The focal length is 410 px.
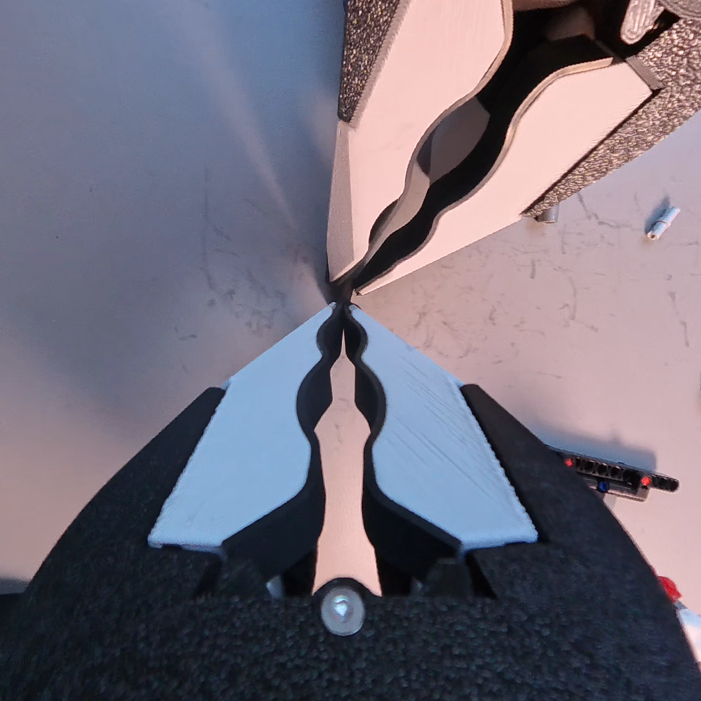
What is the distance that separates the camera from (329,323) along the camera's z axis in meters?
0.123

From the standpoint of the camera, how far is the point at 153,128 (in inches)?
5.56

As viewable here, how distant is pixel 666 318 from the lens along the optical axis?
205mm

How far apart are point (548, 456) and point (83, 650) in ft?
0.260

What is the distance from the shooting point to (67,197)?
0.458 ft

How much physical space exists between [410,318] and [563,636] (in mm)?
135

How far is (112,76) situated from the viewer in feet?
0.445

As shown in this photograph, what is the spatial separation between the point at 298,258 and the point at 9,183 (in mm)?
99

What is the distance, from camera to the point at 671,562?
240 millimetres

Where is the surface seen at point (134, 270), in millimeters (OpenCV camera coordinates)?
(-80, -30, 149)

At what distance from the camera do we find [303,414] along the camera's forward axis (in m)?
0.090

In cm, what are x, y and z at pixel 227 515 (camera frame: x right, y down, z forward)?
(-2.1, 2.7, 6.7)

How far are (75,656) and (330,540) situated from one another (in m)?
0.149

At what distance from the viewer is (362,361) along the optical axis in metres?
0.105

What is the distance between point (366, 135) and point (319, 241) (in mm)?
60

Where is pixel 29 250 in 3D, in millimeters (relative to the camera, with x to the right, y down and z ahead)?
(-112, -35, 140)

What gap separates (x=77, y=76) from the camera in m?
0.133

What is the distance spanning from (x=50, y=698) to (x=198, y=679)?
0.052ft
